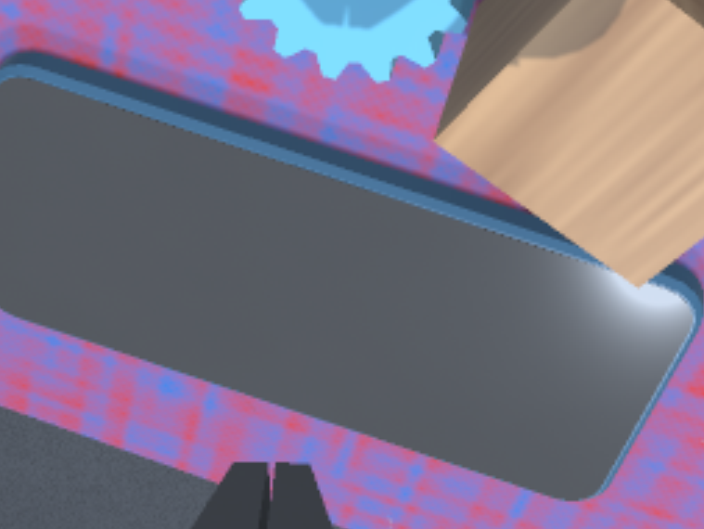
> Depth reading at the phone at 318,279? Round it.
29 cm.
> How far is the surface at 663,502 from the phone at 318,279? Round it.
10 cm.
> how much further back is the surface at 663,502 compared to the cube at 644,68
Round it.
12 cm.
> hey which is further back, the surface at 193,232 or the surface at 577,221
The surface at 193,232.
